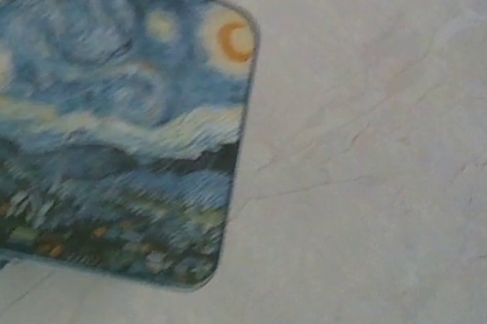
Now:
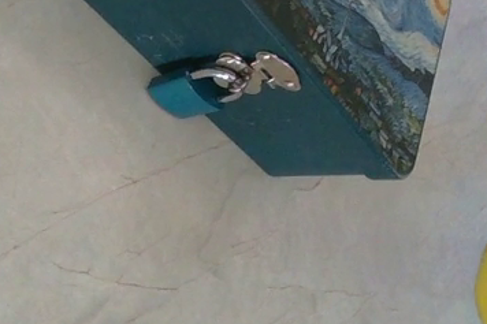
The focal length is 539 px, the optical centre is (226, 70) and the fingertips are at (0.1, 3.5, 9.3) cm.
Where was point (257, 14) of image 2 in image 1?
out of view
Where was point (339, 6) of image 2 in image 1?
[47, 154]
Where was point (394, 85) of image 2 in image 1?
[164, 192]
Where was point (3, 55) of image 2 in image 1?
out of view
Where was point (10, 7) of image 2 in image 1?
out of view
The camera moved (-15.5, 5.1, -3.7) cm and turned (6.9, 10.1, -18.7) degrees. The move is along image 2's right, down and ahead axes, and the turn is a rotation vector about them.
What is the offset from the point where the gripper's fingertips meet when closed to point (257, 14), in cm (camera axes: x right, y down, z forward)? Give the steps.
In image 1: out of view, so can't triangulate
Depth ≈ 18.2 cm
Right of the camera = (x - centre x) × depth / focal length = (257 - 226) × 18.2 / 539 = 1.0 cm
Down from the camera = (y - centre y) × depth / focal length = (14 - 70) × 18.2 / 539 = -1.9 cm
Offset = (right, down, depth) - fingertips = (1.0, -1.9, 18.2) - (0.1, 3.5, 9.3) = (0.9, -5.4, 8.9) cm
Between the fingers? no
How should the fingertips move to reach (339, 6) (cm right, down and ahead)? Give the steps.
In image 1: (47, 154)
Lens distortion: small
Corrected for the turn = (47, 154) rotated by (-6.9, -10.1, 18.7) degrees = (-101, 145)
Parallax in x = -101 - 339 = -440 px
Pixels from centre = -101 - 226 = -327 px
Depth = (focal length × move right - pixels from centre × move ahead) / parallax = (539 × (-15.5) - (-327) × (-3.7)) / (-440) = (-8354.5 - 1209.9) / (-440) = -9564.4 / (-440) = 21.7 cm
Right of the camera = (x - centre x) × depth / focal length = (339 - 226) × 21.7 / 539 = 4.5 cm
Down from the camera = (y - centre y) × depth / focal length = (6 - 70) × 21.7 / 539 = -2.6 cm
Offset = (right, down, depth) - fingertips = (4.5, -2.6, 21.7) - (0.1, 3.5, 9.3) = (4.4, -6.1, 12.4) cm
Between the fingers? no
